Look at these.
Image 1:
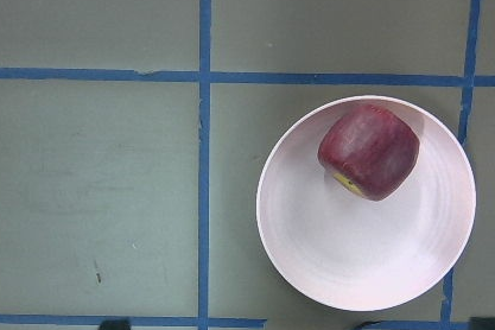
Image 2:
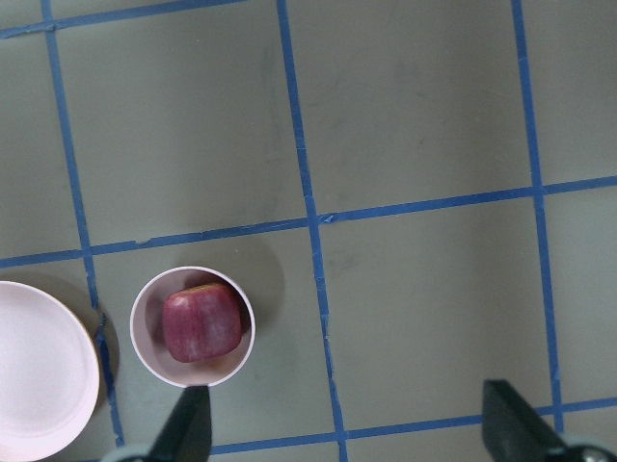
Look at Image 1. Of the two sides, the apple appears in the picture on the right.
